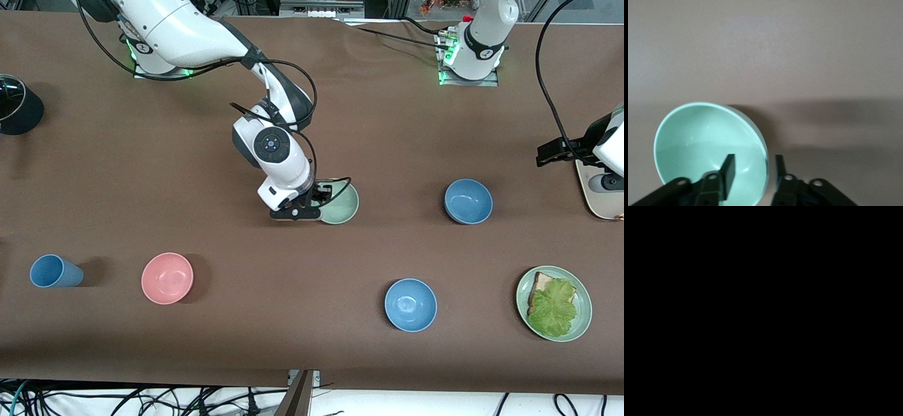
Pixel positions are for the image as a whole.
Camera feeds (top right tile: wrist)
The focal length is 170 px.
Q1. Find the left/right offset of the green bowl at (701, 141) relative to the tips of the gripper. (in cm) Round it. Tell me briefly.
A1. Approximately 7cm left.

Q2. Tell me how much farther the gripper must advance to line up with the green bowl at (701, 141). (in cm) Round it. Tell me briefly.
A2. 5cm or so.

